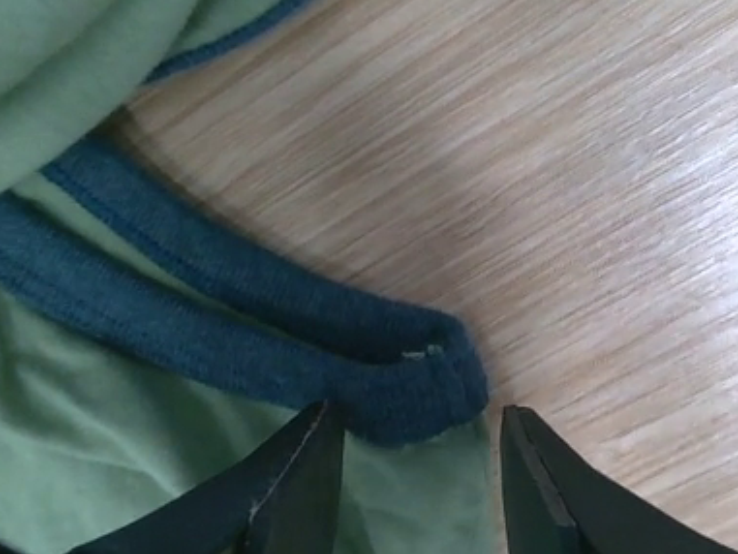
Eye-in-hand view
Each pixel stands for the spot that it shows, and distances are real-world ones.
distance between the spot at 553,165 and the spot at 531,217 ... 11 mm
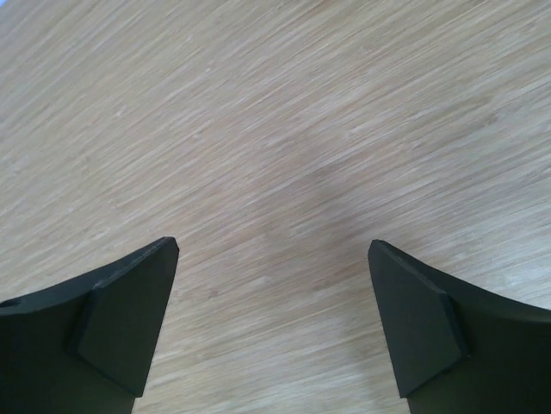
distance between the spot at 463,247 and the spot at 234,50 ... 222 mm
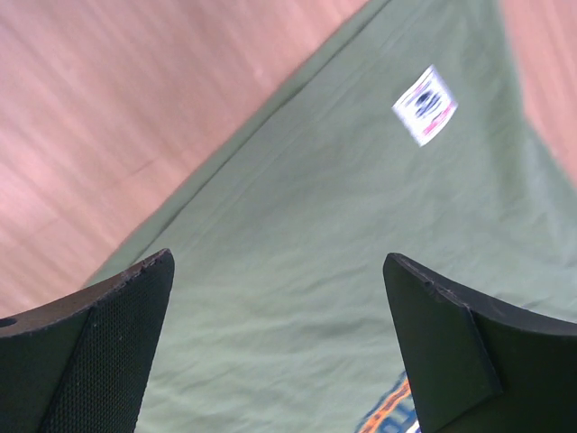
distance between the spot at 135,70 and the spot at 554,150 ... 341 mm
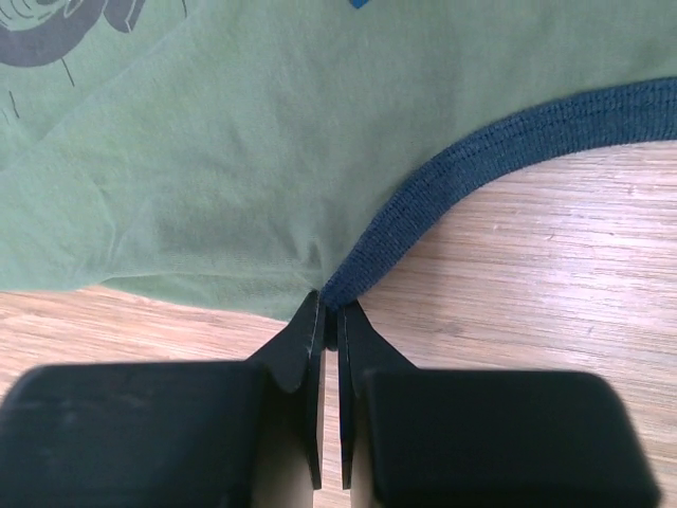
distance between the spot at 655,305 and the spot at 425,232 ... 74 mm
